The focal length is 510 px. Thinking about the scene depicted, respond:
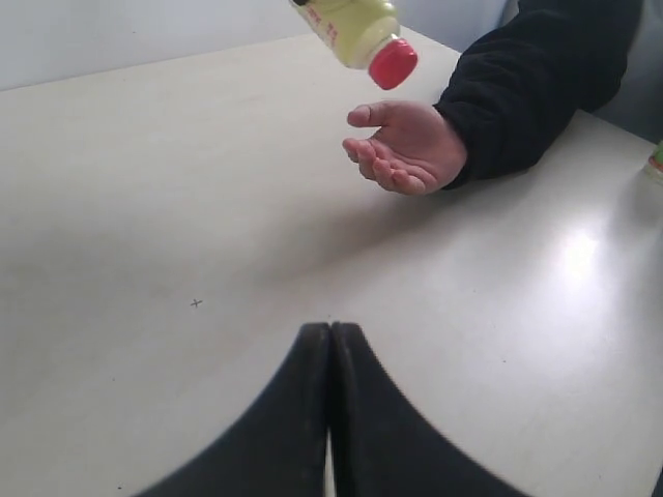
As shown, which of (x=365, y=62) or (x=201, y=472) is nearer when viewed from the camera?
(x=201, y=472)

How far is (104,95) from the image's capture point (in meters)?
0.621

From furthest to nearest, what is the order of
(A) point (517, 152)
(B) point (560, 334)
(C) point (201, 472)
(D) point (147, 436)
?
1. (A) point (517, 152)
2. (B) point (560, 334)
3. (D) point (147, 436)
4. (C) point (201, 472)

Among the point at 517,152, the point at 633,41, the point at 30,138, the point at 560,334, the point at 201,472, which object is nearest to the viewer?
the point at 201,472

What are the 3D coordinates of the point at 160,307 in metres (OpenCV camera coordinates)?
(-0.130, 0.062, 0.391)

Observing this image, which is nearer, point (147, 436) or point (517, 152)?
point (147, 436)

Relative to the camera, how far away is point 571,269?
1.663ft

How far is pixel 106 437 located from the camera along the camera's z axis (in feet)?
1.022

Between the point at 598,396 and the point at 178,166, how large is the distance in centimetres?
43.5

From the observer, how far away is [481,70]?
0.614 m

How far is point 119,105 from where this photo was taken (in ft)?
2.001

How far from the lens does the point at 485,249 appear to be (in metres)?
0.511

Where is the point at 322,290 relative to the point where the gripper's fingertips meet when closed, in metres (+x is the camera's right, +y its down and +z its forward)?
(-0.008, 0.023, 0.312)

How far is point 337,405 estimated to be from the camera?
9.6 cm

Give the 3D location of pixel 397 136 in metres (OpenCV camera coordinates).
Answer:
(0.063, -0.084, 0.476)

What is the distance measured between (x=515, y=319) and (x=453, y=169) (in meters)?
0.152

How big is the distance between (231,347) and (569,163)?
521mm

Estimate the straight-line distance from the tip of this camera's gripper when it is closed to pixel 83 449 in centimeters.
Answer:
25.6

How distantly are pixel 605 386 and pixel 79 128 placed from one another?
56.2 centimetres

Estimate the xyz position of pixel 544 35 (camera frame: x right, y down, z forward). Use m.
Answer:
(0.293, -0.259, 0.702)

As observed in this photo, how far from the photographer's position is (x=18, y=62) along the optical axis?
590 millimetres

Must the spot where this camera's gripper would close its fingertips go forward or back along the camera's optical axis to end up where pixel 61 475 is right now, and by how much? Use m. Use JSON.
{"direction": "forward", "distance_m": 0.172}

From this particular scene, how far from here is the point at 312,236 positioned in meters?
0.483

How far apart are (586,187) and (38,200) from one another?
23.77 inches

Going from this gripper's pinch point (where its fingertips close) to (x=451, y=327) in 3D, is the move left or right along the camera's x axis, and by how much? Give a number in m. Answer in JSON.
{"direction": "right", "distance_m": 0.099}

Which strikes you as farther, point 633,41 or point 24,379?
point 633,41

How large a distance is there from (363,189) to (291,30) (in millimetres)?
431
